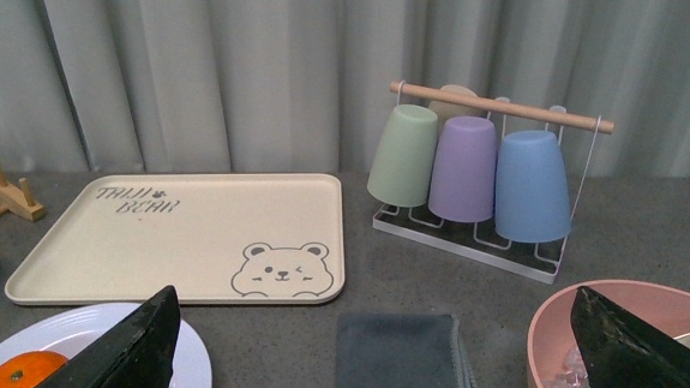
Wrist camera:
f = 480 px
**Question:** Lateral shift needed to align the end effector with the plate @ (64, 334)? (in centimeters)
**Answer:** left 25.5

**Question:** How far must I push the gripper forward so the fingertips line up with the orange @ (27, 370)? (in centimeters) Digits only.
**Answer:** 17.1

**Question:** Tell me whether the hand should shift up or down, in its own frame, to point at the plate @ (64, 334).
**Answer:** down

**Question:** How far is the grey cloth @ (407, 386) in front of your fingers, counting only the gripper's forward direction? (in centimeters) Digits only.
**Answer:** 20.1

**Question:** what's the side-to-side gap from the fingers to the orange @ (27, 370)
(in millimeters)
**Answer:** left 241

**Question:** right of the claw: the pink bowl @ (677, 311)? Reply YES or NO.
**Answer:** YES.

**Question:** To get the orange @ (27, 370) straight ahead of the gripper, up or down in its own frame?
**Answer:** down

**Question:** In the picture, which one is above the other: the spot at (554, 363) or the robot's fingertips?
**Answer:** The robot's fingertips.

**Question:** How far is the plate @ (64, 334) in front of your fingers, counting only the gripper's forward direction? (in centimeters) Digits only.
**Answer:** 24.0

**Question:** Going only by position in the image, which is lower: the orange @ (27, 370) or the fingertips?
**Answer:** The orange @ (27, 370).

